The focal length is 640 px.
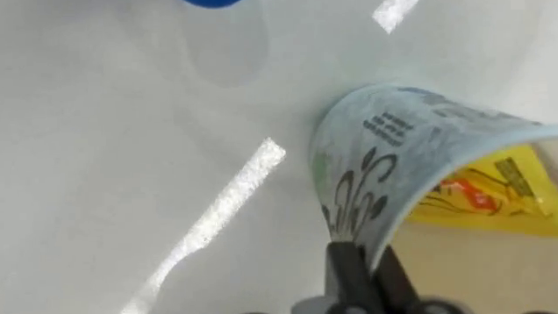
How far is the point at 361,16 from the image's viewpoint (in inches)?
9.77

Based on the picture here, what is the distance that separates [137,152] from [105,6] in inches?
2.23

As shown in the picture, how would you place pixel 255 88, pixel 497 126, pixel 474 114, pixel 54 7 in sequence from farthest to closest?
pixel 255 88
pixel 54 7
pixel 474 114
pixel 497 126

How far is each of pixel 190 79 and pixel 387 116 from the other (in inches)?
3.18

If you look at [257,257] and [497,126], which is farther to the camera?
[257,257]

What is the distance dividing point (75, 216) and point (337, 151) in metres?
0.115

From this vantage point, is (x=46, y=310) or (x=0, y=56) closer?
(x=0, y=56)

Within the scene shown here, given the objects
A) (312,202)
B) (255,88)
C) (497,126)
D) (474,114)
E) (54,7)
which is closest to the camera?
(497,126)

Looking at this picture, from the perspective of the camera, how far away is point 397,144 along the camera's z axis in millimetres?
183

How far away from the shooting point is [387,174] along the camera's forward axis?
0.172 metres

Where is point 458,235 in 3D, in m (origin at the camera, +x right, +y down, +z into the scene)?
(0.064, 0.028, 0.233)

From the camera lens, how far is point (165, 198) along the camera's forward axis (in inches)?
10.39

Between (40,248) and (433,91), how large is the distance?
0.571ft

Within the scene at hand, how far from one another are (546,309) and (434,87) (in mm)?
98

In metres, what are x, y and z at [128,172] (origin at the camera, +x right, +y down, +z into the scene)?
(-0.061, 0.006, 0.257)

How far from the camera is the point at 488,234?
226mm

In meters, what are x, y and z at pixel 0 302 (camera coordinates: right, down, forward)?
(-0.121, 0.063, 0.271)

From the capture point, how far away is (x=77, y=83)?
0.242m

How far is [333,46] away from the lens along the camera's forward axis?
0.251 m

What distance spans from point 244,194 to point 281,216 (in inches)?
0.76

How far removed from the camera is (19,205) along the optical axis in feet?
0.840

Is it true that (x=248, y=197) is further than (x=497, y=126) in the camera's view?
Yes

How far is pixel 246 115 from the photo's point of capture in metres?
0.256
